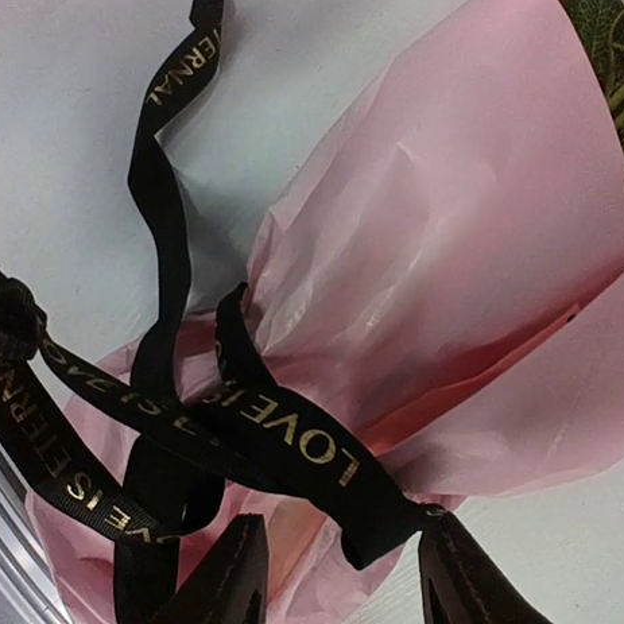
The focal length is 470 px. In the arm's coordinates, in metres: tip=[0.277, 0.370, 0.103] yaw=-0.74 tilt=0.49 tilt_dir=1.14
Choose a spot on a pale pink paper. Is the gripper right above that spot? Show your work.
Pale pink paper: at (461, 213)
Where the gripper would land: (359, 510)
Error right in the image ≈ 0.027 m
Error up in the image ≈ 0.076 m
Image right, in the arm's axes = (cos(yaw), sin(yaw)) = (cos(-0.74), sin(-0.74)) = (0.738, -0.674)
Image up, in the arm's axes = (-sin(yaw), cos(yaw)) = (0.674, 0.738)
Move = error right × image right + error up × image up = 0.027 × (0.738, -0.674) + 0.076 × (0.674, 0.738) = (0.071, 0.038) m
Target = tip + move = (0.277, 0.370) + (0.071, 0.038) = (0.348, 0.408) m
Distance to move = √(0.071² + 0.038²) = 0.081 m
Lined up (within 0.02 m)? 0.081 ≥ 0.02, so no
